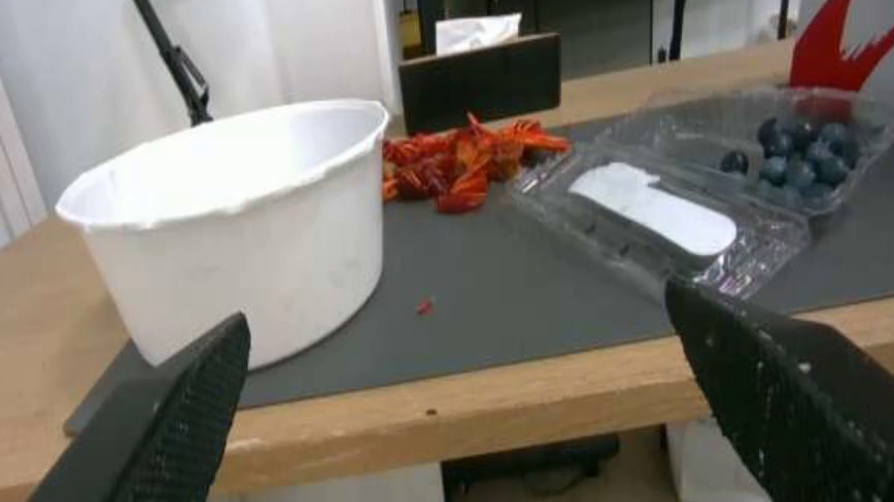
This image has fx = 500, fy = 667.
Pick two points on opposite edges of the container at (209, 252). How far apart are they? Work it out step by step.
True size ≈ 17.6 cm
Edges: (107, 287), (380, 194)
Apparent size = √((380 - 107)² + (287 - 194)²) = 288 px
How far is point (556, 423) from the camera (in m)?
0.261
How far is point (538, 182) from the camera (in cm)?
41.9
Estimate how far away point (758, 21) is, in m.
2.740
